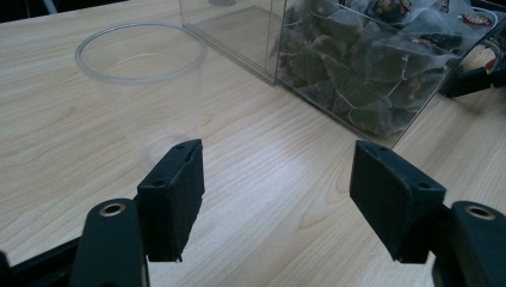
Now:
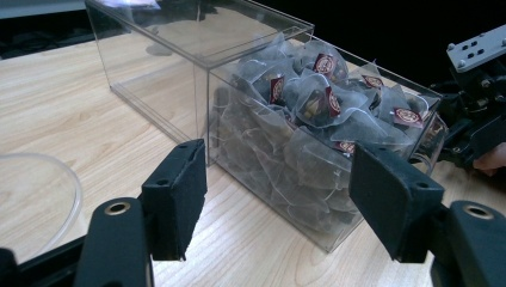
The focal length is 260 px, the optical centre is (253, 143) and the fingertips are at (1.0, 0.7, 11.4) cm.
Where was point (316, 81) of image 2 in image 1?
out of view
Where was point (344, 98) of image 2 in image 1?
[413, 1]
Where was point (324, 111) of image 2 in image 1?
[395, 7]
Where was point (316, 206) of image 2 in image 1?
[379, 103]
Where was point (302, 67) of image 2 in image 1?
out of view
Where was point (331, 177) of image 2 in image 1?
[398, 65]
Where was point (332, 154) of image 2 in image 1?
[401, 43]
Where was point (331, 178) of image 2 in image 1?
[398, 66]
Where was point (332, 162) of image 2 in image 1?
[402, 47]
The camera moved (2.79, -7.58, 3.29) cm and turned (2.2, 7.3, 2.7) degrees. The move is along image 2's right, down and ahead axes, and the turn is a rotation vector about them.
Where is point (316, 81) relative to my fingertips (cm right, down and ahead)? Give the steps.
In image 1: out of view, so can't triangulate
Depth ≈ 17.6 cm
Right of the camera = (x − centre x) × depth / focal length = (316 − 253) × 17.6 / 260 = 4.3 cm
Down from the camera = (y − centre y) × depth / focal length = (81 − 143) × 17.6 / 260 = -4.2 cm
From the fingertips = (right, down, depth) − fingertips = (4.3, -4.2, 17.6) − (1.0, 0.7, 11.4) = (3.3, -4.9, 6.2) cm
Would the fingertips close on that exact spot? no
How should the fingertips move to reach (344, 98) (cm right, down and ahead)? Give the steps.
In image 1: (413, 1)
Lens distortion: small
Without the rotation = (413, 1) rotated by (-2.2, -7.3, -2.7) degrees = (362, 16)
Disparity in y = 16 − 98 = -82 px
Pixels from centre = 16 − 143 = -127 px
Depth = (focal length × move down − pixels from centre × move ahead) / disparity = (260 × (-7.58) − (-127) × 3.29) / (-82) = (-1970.8 − (-417.83)) / (-82) = -1552.97 / (-82) = 18.9 cm
Right of the camera = (x − centre x) × depth / focal length = (344 − 253) × 18.9 / 260 = 6.6 cm
Down from the camera = (y − centre y) × depth / focal length = (98 − 143) × 18.9 / 260 = -3.3 cm
From the fingertips = (right, down, depth) − fingertips = (6.6, -3.3, 18.9) − (1.0, 0.7, 11.4) = (5.6, -4.0, 7.5) cm
Would the fingertips close on that exact spot? no
